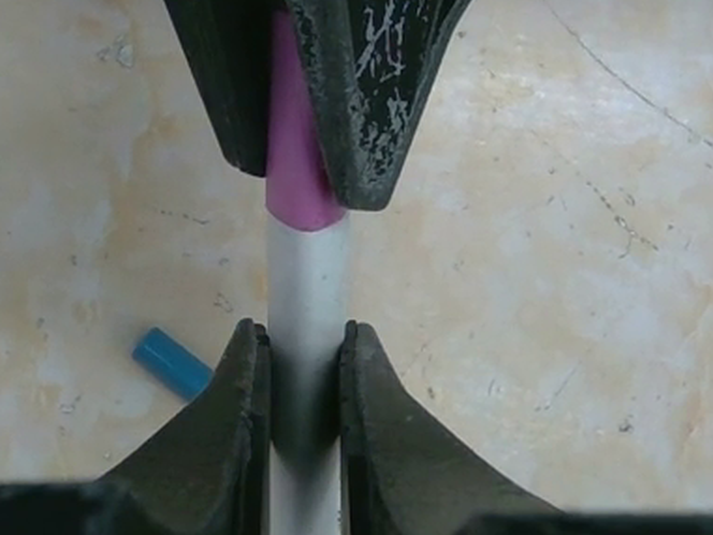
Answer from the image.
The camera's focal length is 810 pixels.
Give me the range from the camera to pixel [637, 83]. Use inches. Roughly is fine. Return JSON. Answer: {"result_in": 11}
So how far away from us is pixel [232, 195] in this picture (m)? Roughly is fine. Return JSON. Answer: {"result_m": 0.26}
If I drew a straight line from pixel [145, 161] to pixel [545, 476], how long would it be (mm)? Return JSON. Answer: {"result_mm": 163}
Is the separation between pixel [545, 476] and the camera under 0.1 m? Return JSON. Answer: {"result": false}
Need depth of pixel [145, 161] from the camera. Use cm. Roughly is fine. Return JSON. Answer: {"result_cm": 25}
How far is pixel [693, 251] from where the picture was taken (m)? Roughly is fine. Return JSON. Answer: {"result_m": 0.27}
